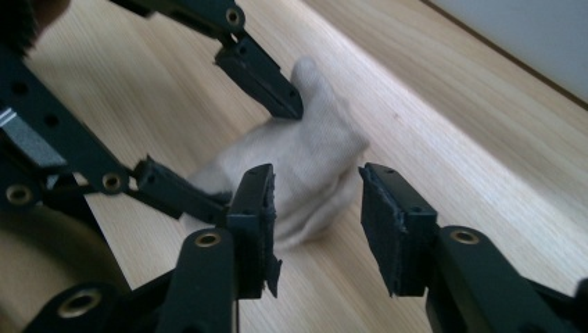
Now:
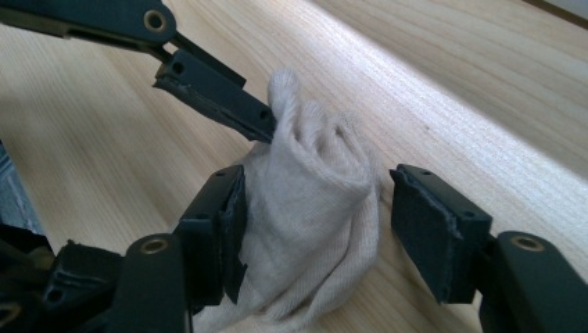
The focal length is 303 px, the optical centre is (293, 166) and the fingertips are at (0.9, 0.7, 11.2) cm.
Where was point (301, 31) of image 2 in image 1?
[309, 35]
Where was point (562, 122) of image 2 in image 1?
[487, 120]
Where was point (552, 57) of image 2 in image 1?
[485, 75]
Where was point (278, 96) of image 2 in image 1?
[305, 80]
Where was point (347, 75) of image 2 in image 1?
[341, 72]
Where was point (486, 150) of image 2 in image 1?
[435, 134]
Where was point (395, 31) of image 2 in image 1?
[380, 43]
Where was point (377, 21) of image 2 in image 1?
[367, 34]
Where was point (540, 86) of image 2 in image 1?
[475, 94]
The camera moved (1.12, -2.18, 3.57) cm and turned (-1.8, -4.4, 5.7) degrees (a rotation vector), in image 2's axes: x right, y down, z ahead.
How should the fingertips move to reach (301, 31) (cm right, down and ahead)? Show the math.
Same point in image 1: (309, 35)
Lens distortion: small
With the camera's turn undone = (309, 35) rotated by (1.8, 4.4, -5.7) degrees = (319, 21)
Disparity in x = 319 - 301 = 18 px
Pixels from centre = 319 - 293 = 26 px
Depth = (focal length * move right - pixels from centre * move ahead) / disparity = (303 * 1.12 - 26 * 3.57) / 18 = (339.36 - 92.82) / 18 = 246.54 / 18 = 13.7 cm
Right of the camera = (x - centre x) * depth / focal length = (301 - 293) * 13.7 / 303 = 0.4 cm
Down from the camera = (y - centre y) * depth / focal length = (31 - 166) * 13.7 / 303 = -6.1 cm
Offset = (right, down, depth) - fingertips = (0.4, -6.1, 13.7) - (0.9, 0.7, 11.2) = (-0.5, -6.8, 2.5) cm
Between the fingers? no
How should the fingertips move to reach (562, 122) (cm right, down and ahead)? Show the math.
Same point in image 1: (487, 120)
Lens distortion: small
With the camera's turn undone = (487, 120) rotated by (1.8, 4.4, -5.7) degrees = (516, 86)
Disparity in x = 516 - 562 = -46 px
Pixels from centre = 516 - 293 = 223 px
Depth = (focal length * move right - pixels from centre * move ahead) / disparity = (303 * 1.12 - 223 * 3.57) / (-46) = (339.36 - 796.11) / (-46) = -456.75 / (-46) = 9.9 cm
Right of the camera = (x - centre x) * depth / focal length = (562 - 293) * 9.9 / 303 = 8.8 cm
Down from the camera = (y - centre y) * depth / focal length = (122 - 166) * 9.9 / 303 = -1.4 cm
Offset = (right, down, depth) - fingertips = (8.8, -1.4, 9.9) - (0.9, 0.7, 11.2) = (7.9, -2.1, -1.3) cm
Between the fingers? no
